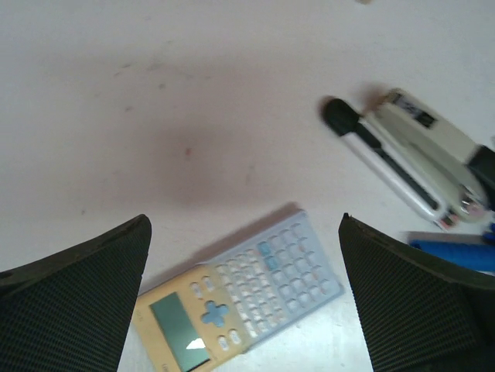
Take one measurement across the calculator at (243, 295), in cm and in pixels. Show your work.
True size ≈ 15.9 cm
Opposite edges: (145, 348), (323, 253)
Size in pixels = √((323 − 145)² + (348 − 253)²) = 202 px
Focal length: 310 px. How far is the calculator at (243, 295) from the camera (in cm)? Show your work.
Depth = focal length × true size / size in pixels = 310 × 15.9 / 202 = 24.4 cm
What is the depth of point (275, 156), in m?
0.273
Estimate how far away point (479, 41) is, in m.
0.316
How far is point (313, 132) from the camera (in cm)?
28.0
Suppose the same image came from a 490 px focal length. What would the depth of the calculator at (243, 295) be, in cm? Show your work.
Depth = focal length × true size / size in pixels = 490 × 15.9 / 202 = 38.6 cm
